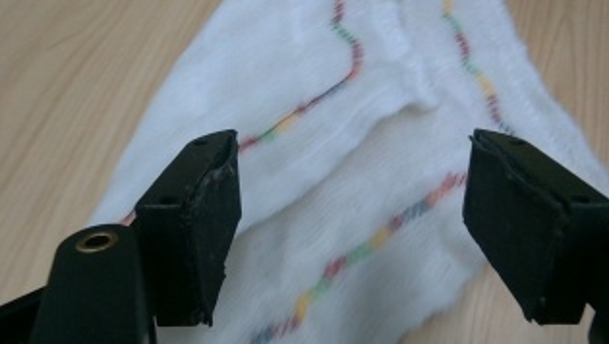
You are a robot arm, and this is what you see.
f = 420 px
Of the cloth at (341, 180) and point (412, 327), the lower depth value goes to point (412, 327).
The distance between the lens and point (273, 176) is 17.0 cm.
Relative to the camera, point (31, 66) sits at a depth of 20.8 cm.
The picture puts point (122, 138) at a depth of 18.5 cm.
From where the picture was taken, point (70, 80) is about 20.3 cm away.
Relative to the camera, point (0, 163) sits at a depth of 18.5 cm.
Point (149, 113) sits 19.0 cm from the camera.
